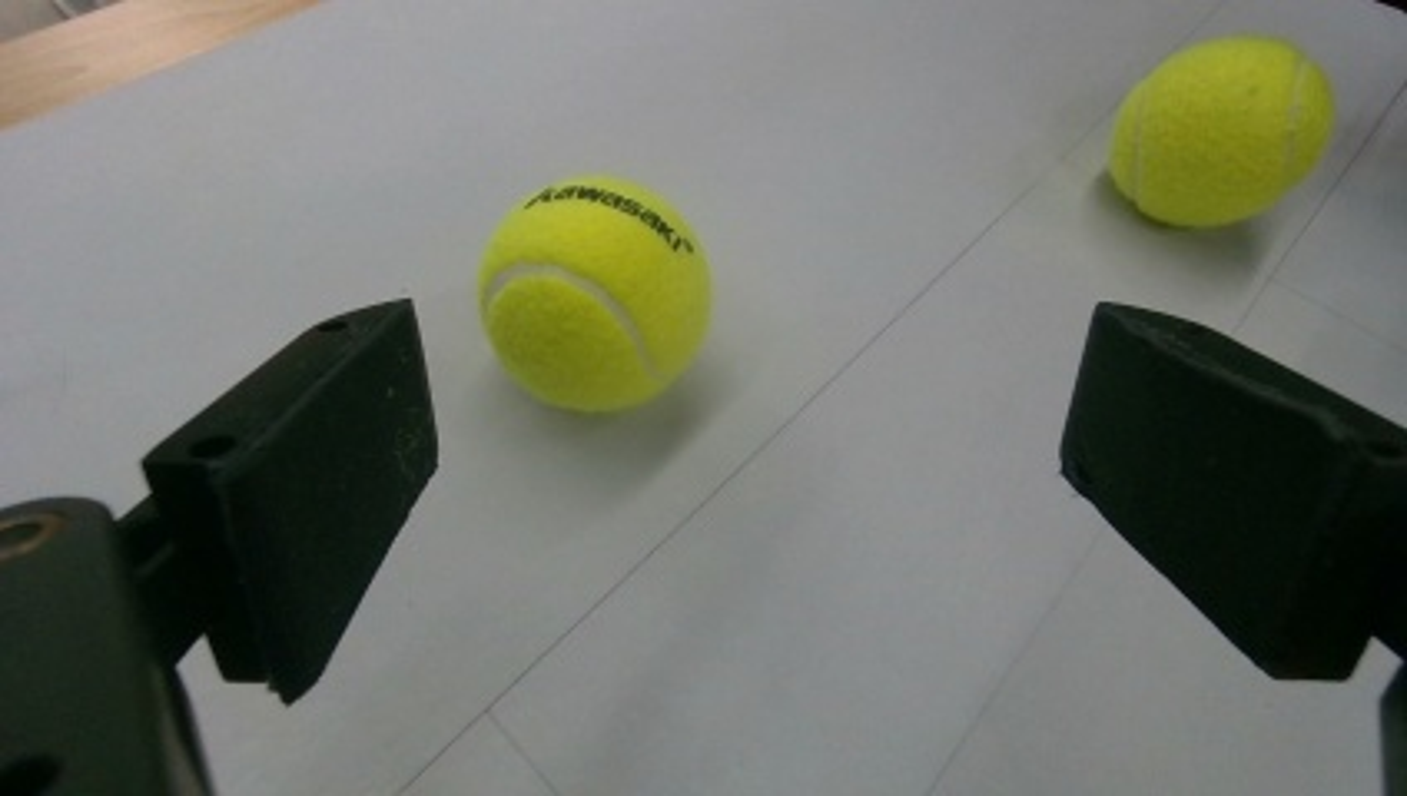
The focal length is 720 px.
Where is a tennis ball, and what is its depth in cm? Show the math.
Pixel: (1222, 124)
Edge pixels: (1157, 67), (1283, 193)
Apparent span = √((1283 - 1157)² + (193 - 67)²) = 178 px
Real span ≈ 6.3 cm
Depth = focal length · real span / apparent span = 720 · 6.3 / 178 = 25.5 cm
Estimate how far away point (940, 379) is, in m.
0.240
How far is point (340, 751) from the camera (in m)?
0.168
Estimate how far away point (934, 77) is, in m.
0.332
